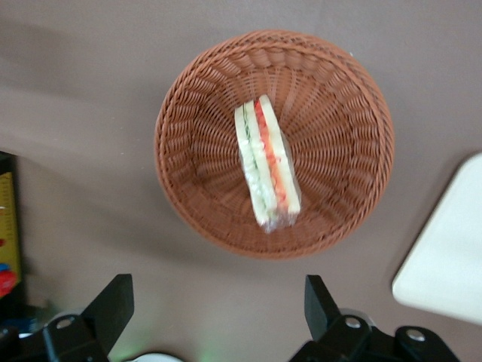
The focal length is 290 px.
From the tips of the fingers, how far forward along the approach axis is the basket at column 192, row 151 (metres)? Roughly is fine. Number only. 0.26
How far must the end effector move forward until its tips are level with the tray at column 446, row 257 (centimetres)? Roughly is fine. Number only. 27
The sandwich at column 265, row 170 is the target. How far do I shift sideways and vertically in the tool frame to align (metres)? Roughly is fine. right: 0.04; up: 0.04
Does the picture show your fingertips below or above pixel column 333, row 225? Below
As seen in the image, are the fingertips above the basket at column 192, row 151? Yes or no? No
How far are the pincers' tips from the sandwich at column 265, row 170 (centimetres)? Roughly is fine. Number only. 17
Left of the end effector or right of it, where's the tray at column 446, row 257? right
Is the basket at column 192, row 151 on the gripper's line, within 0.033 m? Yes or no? No
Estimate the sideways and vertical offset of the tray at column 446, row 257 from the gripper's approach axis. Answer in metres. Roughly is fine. right: 0.33; down: 0.11
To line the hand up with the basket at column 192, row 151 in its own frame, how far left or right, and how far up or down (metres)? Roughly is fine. left: 0.06; up: 0.06
